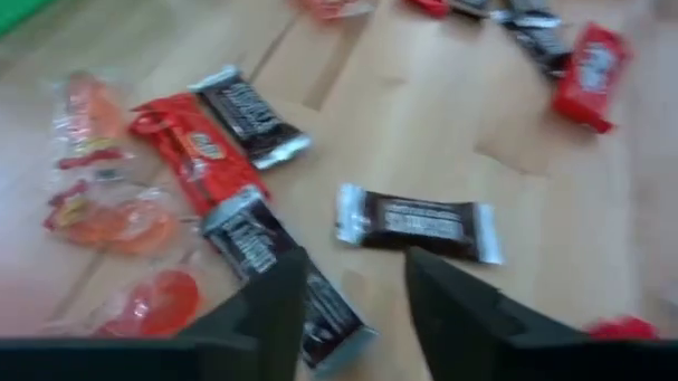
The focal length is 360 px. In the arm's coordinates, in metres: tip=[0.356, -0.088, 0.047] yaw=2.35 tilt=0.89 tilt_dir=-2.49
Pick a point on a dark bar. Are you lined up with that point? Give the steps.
Dark bar: pixel (256, 243)
Going straight down, the gripper lands at: (333, 299)
Gap right in the image ≈ -0.033 m
Gap up in the image ≈ 0.022 m
Image right, in the arm's axes = (cos(yaw), sin(yaw)) = (cos(2.35), sin(2.35)) = (-0.703, 0.711)
Image up, in the arm's axes = (-sin(yaw), cos(yaw)) = (-0.711, -0.703)
Move = gap right × image right + gap up × image up = -0.033 × (-0.703, 0.711) + 0.022 × (-0.711, -0.703) = (0.008, -0.039) m
New position = tip + move = (0.356, -0.088) + (0.008, -0.039) = (0.364, -0.127) m
Length of the move = √(0.008² + (-0.039)²) = 0.040 m
Lined up (within 0.02 m)? 0.040 ≥ 0.02, so no
